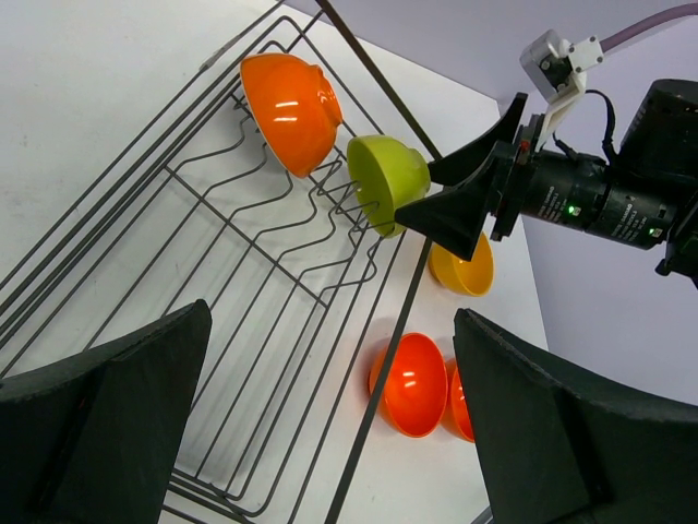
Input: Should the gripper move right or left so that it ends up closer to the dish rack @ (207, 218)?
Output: left
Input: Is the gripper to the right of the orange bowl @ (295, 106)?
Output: yes
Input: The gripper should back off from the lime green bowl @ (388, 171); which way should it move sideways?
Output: left
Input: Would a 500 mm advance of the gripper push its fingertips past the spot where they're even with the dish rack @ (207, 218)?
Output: yes
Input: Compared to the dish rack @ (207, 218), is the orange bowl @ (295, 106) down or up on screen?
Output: up
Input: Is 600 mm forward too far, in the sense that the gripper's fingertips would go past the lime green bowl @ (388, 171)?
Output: yes
